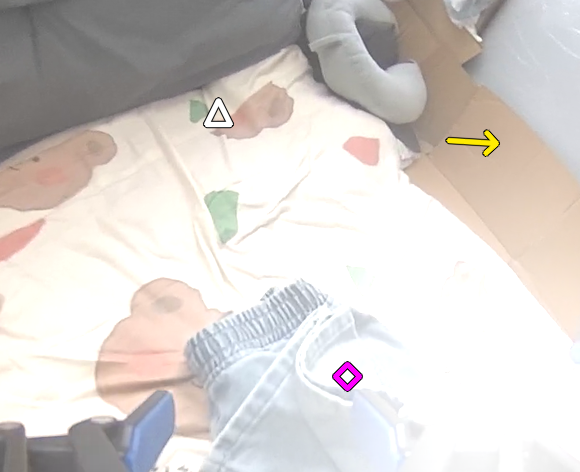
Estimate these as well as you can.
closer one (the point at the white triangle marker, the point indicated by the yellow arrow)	point at the white triangle marker
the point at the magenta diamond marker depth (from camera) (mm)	393
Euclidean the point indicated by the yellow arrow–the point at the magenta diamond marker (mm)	596
